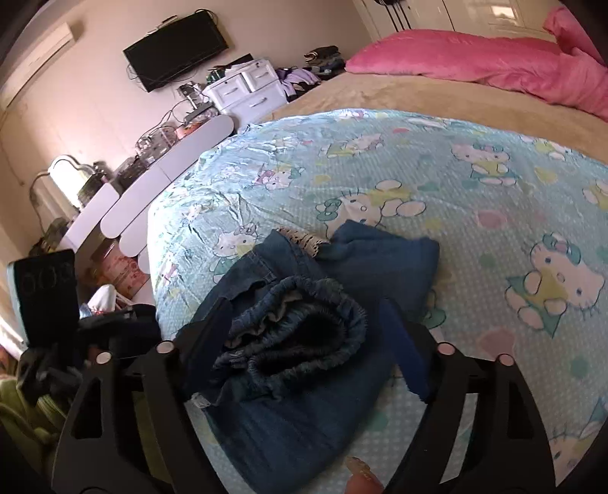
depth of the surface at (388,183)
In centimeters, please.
28.8
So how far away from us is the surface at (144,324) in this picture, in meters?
0.183
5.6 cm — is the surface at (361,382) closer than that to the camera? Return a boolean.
False
